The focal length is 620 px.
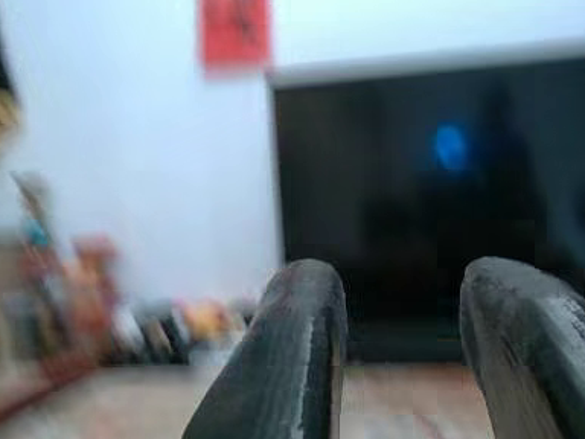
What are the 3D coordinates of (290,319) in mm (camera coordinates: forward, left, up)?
(75, 0, -12)

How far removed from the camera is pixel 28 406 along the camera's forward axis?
3.056ft

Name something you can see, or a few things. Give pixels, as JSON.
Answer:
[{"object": "dark television", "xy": [537, 183]}]

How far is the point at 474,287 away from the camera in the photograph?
94 millimetres

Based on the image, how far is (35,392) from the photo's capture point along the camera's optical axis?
950 millimetres

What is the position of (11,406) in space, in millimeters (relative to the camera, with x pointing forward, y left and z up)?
(910, 405, -270)

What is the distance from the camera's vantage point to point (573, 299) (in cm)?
7.5

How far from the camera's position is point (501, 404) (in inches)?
3.19

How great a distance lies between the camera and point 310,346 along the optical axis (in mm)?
70

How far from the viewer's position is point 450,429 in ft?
2.141

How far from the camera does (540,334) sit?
68mm
